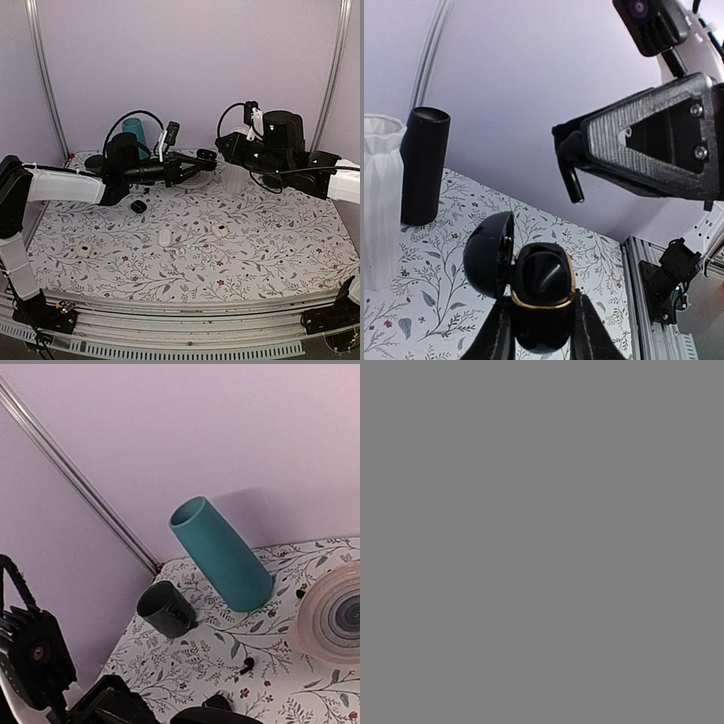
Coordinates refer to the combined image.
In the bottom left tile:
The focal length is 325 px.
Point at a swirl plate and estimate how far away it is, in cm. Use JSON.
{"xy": [355, 616], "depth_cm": 44.6}
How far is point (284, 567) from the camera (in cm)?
61.7
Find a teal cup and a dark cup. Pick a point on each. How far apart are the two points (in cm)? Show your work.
Teal cup: at (222, 554), depth ≈ 50.9 cm
Dark cup: at (165, 609), depth ≈ 59.2 cm
Gap in the image plane ≈ 14.0 cm
Depth gap = 59.2 - 50.9 = 8.3 cm
Straight-line distance = √(gap in the image plane² + depth gap²) = √(14.0² + 8.3²) = 16.3 cm
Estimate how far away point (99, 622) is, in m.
0.80
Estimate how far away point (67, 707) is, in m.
0.18
